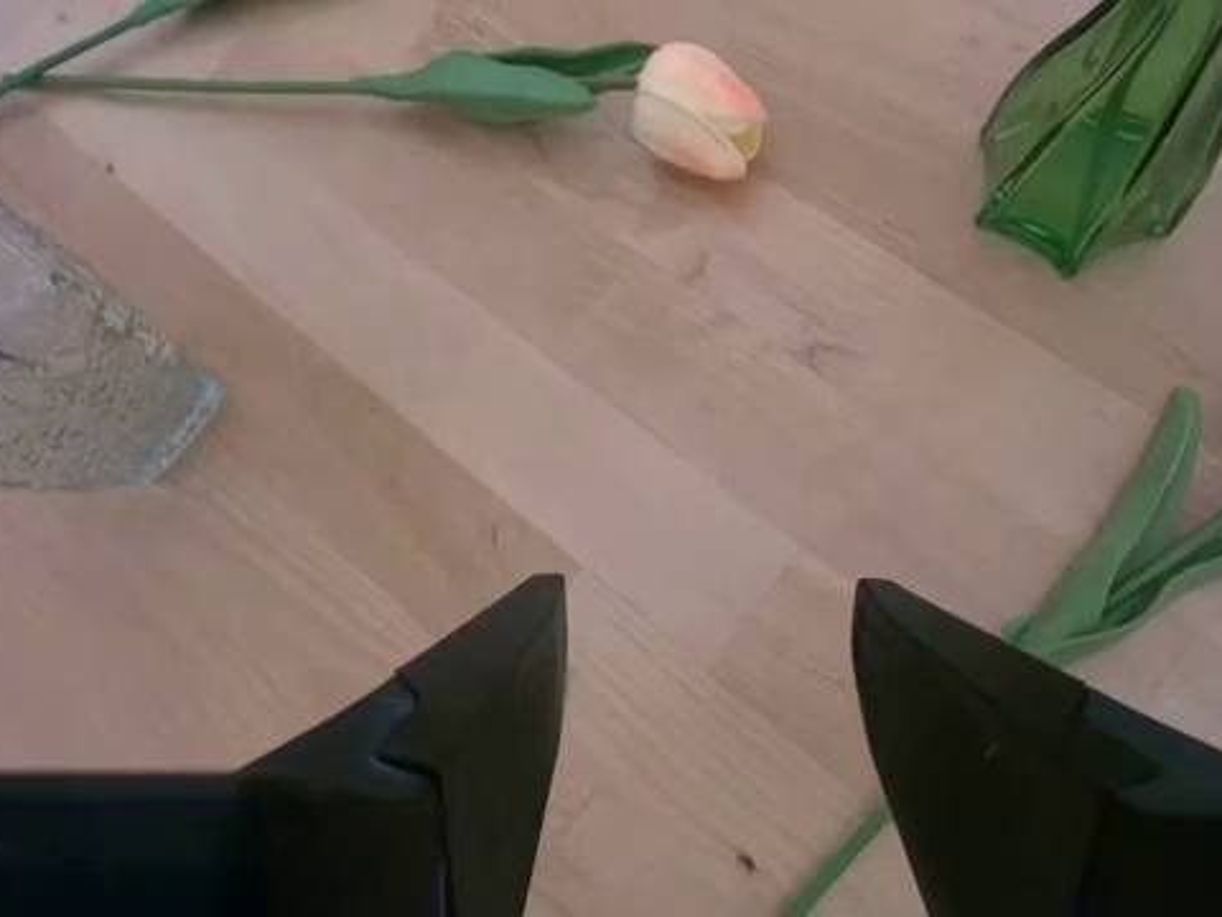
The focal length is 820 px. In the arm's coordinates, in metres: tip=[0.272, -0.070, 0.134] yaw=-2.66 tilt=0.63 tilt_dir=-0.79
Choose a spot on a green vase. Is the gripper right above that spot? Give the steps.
Green vase: pixel (1106, 115)
Spot straight below the gripper: (775, 636)
Error right in the picture ≈ 0.093 m
Error up in the picture ≈ 0.131 m
Picture right, in the arm's axes = (cos(yaw), sin(yaw)) = (cos(-2.66), sin(-2.66)) = (-0.886, -0.463)
Picture up, in the arm's axes = (-sin(yaw), cos(yaw)) = (0.463, -0.886)
Move = error right × picture right + error up × picture up = 0.093 × (-0.886, -0.463) + 0.131 × (0.463, -0.886) = (-0.022, -0.159) m
Target = tip + move = (0.272, -0.070) + (-0.022, -0.159) = (0.250, -0.229) m
Length of the move = √((-0.022)² + (-0.159)²) = 0.161 m
Lined up (within 0.02 m)? 0.161 ≥ 0.02, so no
